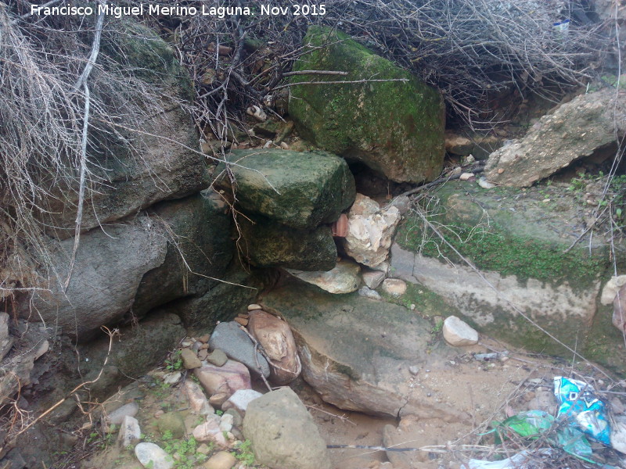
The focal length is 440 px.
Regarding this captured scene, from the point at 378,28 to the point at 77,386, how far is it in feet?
11.3

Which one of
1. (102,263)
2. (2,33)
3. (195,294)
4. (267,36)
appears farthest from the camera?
(267,36)

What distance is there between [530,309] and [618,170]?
1.24m

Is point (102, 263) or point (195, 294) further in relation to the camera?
point (195, 294)

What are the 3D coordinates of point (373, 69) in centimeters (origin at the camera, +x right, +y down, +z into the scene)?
(46, -125, 329)

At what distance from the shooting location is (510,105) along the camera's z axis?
3.99 m

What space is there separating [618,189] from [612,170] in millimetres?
210

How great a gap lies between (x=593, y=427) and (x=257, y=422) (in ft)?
6.43

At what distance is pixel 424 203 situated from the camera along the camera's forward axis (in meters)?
3.69

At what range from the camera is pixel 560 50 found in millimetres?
3641

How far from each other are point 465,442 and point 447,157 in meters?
2.43

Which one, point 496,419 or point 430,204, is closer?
point 496,419

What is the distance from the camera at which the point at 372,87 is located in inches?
130

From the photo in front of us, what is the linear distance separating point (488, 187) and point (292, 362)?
2128 mm

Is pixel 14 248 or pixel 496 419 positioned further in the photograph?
pixel 496 419

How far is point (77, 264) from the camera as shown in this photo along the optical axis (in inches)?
98.9

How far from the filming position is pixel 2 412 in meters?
2.18

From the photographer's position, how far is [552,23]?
3.74m

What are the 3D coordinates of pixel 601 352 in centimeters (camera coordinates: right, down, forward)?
(198, 81, 299)

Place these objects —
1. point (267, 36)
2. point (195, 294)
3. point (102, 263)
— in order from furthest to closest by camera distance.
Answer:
point (267, 36) → point (195, 294) → point (102, 263)

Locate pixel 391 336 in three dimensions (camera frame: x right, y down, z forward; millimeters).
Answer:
(602, 782, 3334)

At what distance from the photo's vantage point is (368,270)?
12.0 feet

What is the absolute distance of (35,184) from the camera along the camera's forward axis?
2299 millimetres
